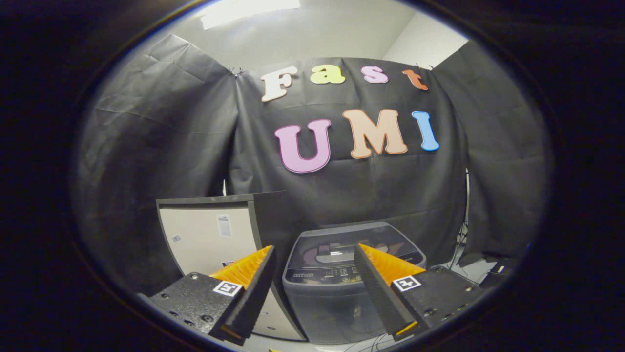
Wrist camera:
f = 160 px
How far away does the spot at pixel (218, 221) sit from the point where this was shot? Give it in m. 0.297 metres.
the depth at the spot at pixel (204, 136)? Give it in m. 0.648 metres.
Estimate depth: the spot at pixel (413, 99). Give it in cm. 75.5 centimetres.
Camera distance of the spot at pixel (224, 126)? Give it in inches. 28.9 inches.
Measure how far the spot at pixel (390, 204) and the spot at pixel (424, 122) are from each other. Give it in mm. 619 millimetres.
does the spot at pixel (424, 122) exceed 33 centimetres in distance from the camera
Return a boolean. True
